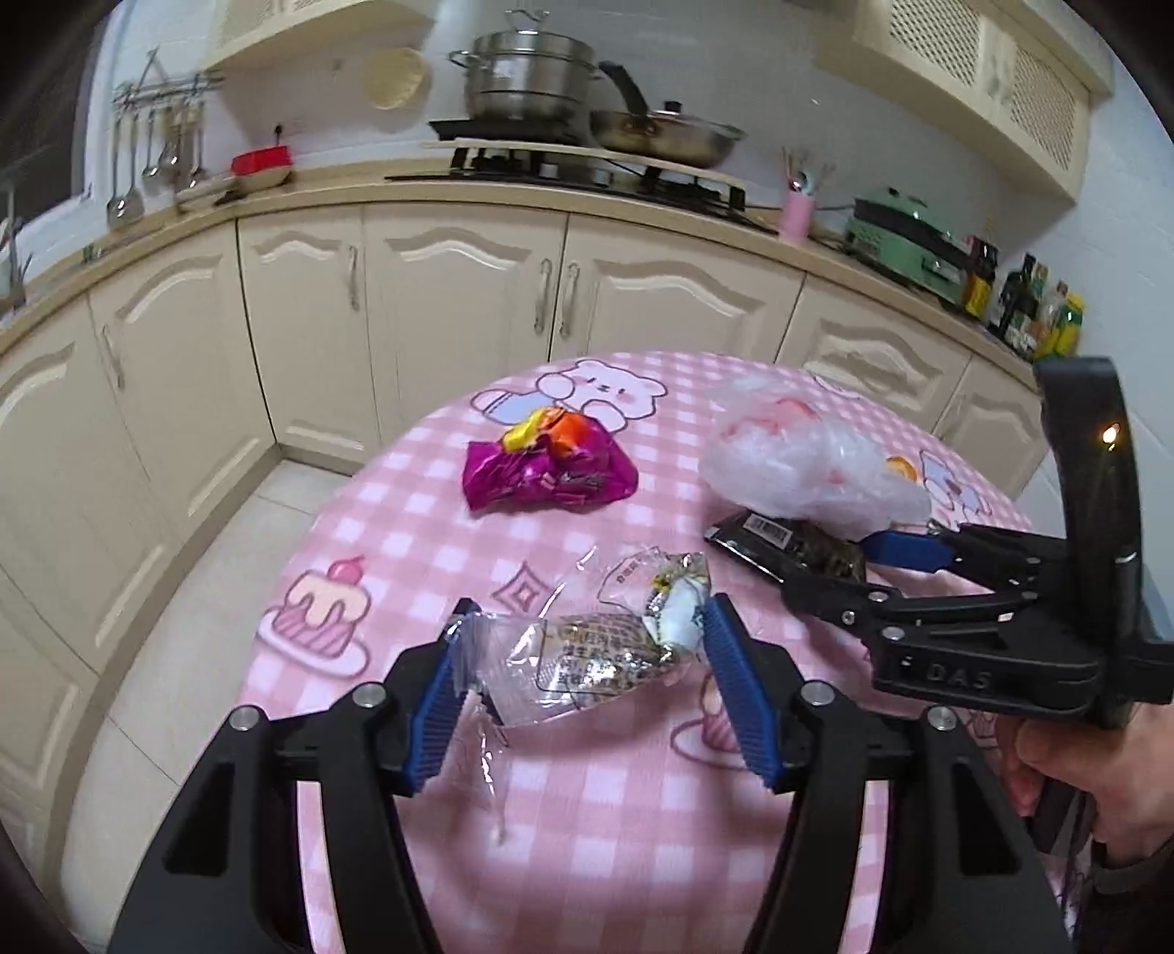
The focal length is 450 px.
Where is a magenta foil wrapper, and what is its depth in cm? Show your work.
Pixel: (593, 472)
Edge pixels: (539, 434), (555, 504)
Size in pixels = √((555 − 539)² + (504 − 434)²) = 72 px
True size ≈ 3.1 cm
Distance = focal length × true size ÷ size in pixels = 450 × 3.1 ÷ 72 = 19.4 cm
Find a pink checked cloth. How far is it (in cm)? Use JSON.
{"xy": [642, 833], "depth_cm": 10.5}
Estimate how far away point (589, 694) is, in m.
0.102
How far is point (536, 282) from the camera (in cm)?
72.2
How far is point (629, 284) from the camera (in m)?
0.700
